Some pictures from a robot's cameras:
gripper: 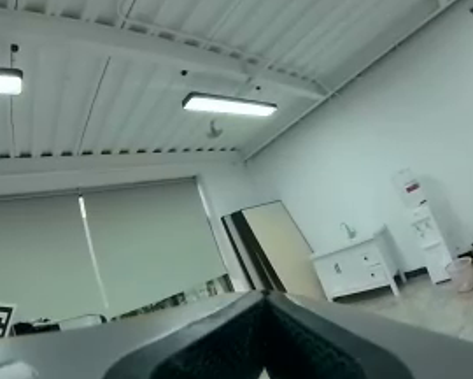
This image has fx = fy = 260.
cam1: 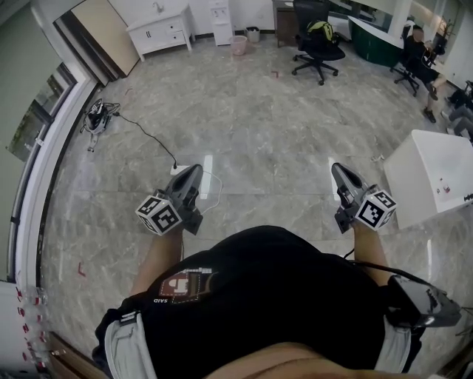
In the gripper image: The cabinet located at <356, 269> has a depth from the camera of 10.4 feet.
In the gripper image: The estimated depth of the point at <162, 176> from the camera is 13.2 feet.
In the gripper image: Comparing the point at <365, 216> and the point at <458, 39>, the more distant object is the point at <365, 216>.
